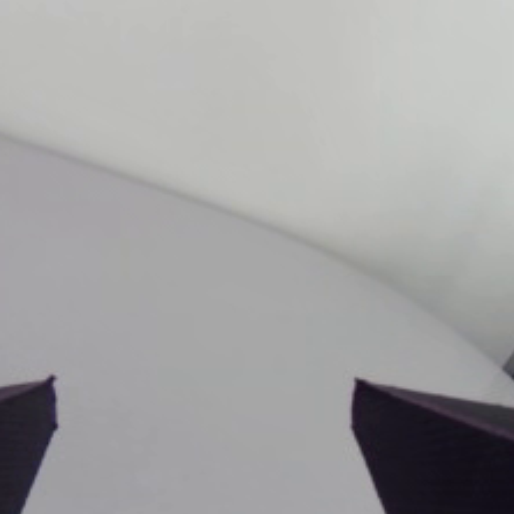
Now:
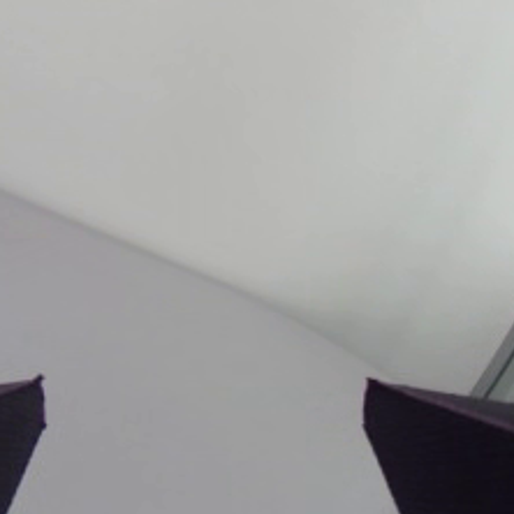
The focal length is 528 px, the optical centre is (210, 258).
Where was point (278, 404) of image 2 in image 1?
[326, 359]
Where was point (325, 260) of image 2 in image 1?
[374, 201]
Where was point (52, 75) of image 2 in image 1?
[80, 26]
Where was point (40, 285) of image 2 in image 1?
[80, 248]
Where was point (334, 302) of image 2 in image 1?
[385, 243]
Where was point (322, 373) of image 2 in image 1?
[373, 322]
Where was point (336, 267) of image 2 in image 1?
[386, 207]
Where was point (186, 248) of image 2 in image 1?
[231, 194]
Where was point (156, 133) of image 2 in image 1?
[193, 78]
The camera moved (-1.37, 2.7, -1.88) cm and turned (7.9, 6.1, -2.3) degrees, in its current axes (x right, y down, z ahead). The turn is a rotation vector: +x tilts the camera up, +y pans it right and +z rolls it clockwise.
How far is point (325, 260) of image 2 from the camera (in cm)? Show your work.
Match in image 1: (374, 201)
Lens distortion: too large to triangulate
Estimated depth ~ 84.0 cm
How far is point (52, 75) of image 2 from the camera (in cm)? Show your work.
Match in image 1: (80, 26)
Lens distortion: too large to triangulate
Estimated depth ~ 72.7 cm
